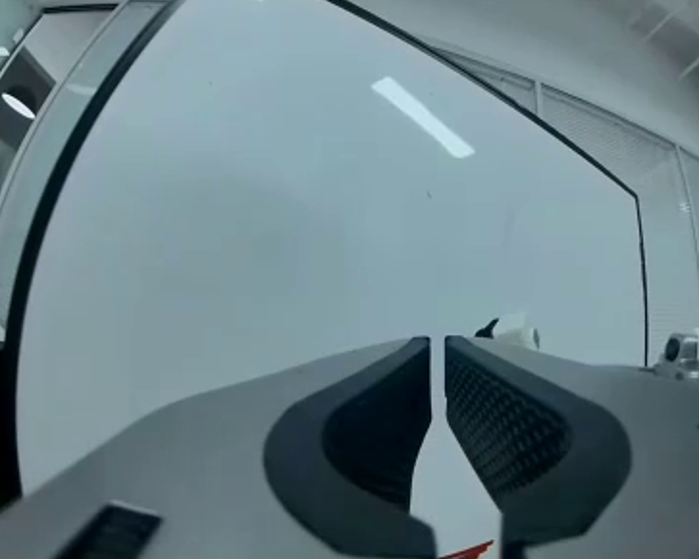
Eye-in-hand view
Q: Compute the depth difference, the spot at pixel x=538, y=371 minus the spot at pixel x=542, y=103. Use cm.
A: -88.8 cm
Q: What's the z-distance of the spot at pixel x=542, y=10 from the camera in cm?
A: 97.1 cm
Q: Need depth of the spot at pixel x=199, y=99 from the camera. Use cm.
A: 28.7 cm
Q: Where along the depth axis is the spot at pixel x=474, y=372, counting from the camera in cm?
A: 9.2 cm
